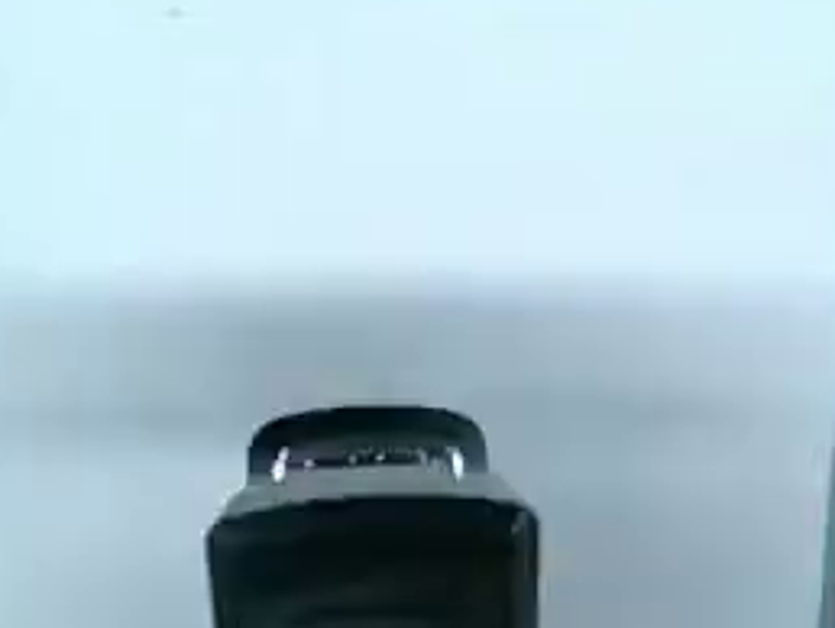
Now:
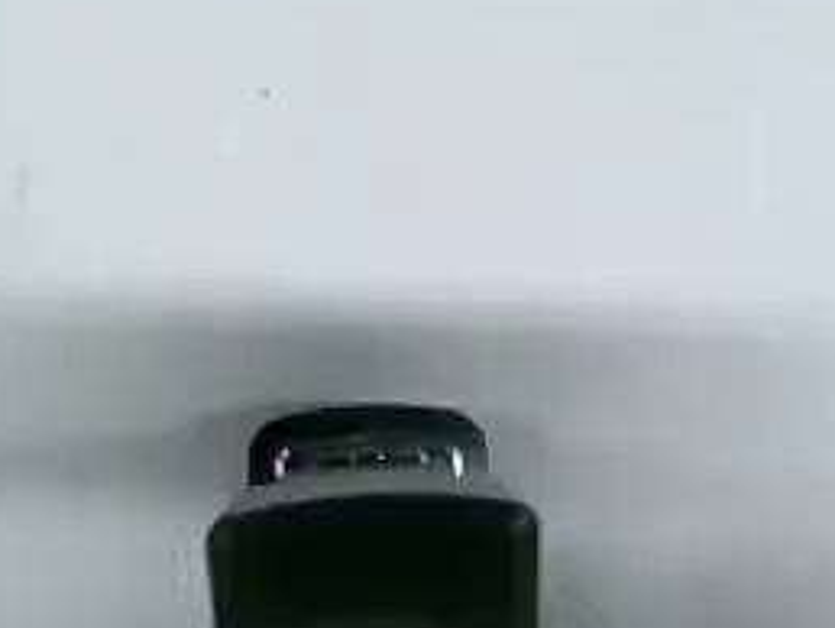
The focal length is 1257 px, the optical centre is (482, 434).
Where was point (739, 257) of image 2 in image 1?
[580, 128]
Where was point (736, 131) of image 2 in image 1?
[570, 22]
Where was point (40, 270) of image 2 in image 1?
[2, 172]
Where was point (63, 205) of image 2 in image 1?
[16, 117]
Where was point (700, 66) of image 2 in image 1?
out of view
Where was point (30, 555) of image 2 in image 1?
[12, 408]
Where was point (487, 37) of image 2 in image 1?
out of view
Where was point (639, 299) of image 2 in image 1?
[498, 168]
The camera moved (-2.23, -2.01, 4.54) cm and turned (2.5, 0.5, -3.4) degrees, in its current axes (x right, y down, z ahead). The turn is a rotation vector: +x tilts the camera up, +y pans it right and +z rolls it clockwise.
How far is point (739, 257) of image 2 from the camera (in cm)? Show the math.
In image 1: (580, 128)
Lens distortion: small
Corrected for the turn = (580, 128) rotated by (-2.5, -0.5, 3.4) degrees = (584, 192)
Shift in x = 584 − 739 = -155 px
Pixels from centre = 584 − 482 = 102 px
Depth = (focal length × move right − pixels from centre × move ahead) / shift = (1257 × (-2.23) − 102 × 4.54) / (-155) = (-2803.11 − 463.08) / (-155) = -3266.19 / (-155) = 21.1 cm
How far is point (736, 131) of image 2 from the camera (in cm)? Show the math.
In image 1: (570, 22)
Lens distortion: small
Corrected for the turn = (570, 22) rotated by (-2.5, -0.5, 3.4) degrees = (580, 88)
Shift in x = 580 − 736 = -156 px
Pixels from centre = 580 − 482 = 98 px
Depth = (focal length × move right − pixels from centre × move ahead) / shift = (1257 × (-2.23) − 98 × 4.54) / (-156) = (-2803.11 − 444.92) / (-156) = -3248.03 / (-156) = 20.8 cm
